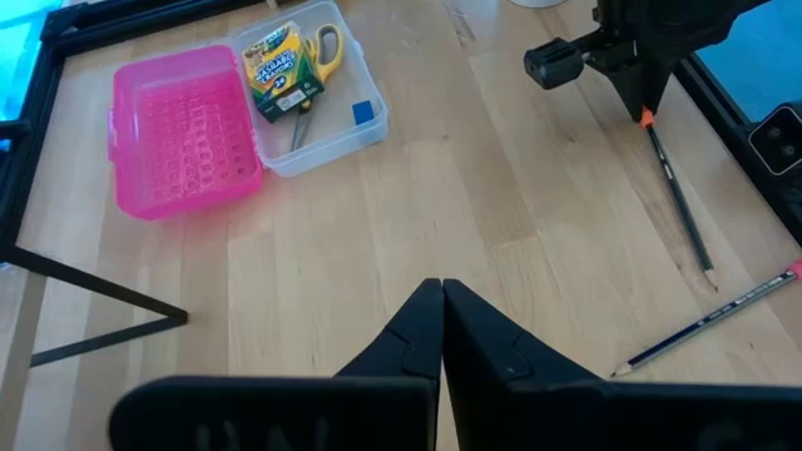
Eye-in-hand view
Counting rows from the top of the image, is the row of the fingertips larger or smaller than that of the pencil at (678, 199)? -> Larger
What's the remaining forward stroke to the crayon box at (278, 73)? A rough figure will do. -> 37 centimetres
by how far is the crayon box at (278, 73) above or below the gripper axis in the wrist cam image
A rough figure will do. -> Up by 7 centimetres
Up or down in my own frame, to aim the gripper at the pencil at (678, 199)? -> Down
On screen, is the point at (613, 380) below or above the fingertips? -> Below
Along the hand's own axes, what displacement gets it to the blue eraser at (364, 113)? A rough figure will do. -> Left by 5 centimetres, then up by 2 centimetres, then forward by 35 centimetres
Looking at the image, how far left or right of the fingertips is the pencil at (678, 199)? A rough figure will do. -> Right by 22 centimetres
